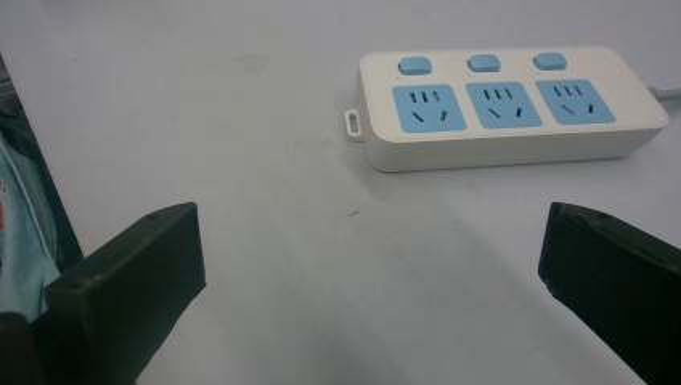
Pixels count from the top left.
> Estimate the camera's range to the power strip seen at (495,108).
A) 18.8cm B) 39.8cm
A
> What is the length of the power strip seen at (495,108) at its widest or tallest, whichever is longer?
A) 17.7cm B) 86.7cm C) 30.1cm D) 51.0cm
A
